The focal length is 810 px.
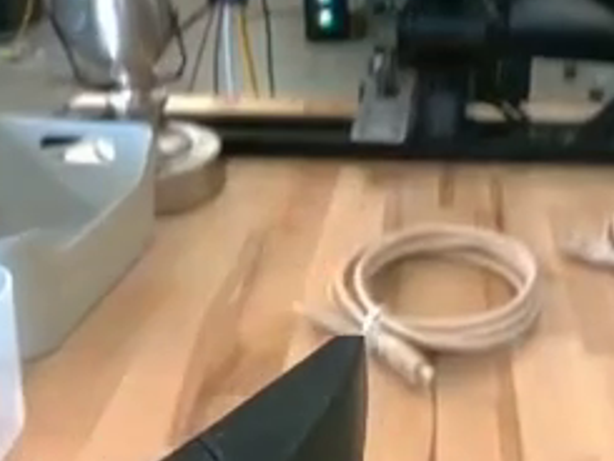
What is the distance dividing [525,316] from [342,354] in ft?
1.410

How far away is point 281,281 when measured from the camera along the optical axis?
568 millimetres

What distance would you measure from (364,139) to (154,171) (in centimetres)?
20.2

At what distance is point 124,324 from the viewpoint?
1.718ft

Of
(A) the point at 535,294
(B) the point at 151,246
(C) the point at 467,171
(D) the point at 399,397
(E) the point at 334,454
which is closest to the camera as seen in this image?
(E) the point at 334,454

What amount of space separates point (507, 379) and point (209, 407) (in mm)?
164

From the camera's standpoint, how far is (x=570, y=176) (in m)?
0.720

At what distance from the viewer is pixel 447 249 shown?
59.5 centimetres

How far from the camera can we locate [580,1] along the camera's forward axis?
1.103 meters

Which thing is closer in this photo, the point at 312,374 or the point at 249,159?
the point at 312,374

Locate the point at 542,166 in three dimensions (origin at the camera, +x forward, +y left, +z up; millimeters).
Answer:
(745, -223, 60)

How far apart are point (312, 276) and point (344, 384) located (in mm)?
483

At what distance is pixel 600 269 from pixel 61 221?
41.6 centimetres

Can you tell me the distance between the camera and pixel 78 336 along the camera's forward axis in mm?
513

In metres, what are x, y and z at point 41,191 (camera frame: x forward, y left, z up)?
(0.656, 0.199, 0.029)

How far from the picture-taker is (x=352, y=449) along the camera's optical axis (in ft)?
0.310

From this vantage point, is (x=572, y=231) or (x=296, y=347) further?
(x=572, y=231)

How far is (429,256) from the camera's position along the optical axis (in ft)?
1.953

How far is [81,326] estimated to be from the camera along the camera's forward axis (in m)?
0.525

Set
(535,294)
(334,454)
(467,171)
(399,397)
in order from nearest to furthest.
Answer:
(334,454) → (399,397) → (535,294) → (467,171)

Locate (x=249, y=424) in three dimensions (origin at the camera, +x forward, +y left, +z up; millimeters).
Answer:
(81, 5, -19)

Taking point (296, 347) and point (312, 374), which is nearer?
point (312, 374)

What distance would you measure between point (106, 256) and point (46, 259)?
2.45 inches
